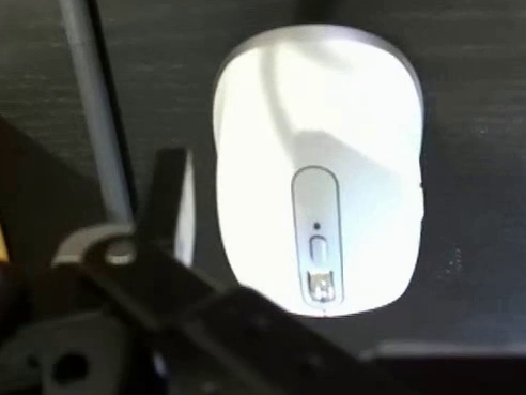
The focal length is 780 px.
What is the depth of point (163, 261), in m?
0.114
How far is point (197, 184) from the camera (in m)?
0.256
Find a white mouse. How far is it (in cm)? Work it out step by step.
Position in the image: (315, 91)
Endpoints: (217, 170), (419, 170)
Apparent size = 419 - 217 = 202 px
Real size: about 5.6 cm
Depth = focal length * real size / apparent size = 780 * 5.6 / 202 = 21.6 cm
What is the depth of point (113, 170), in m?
0.250
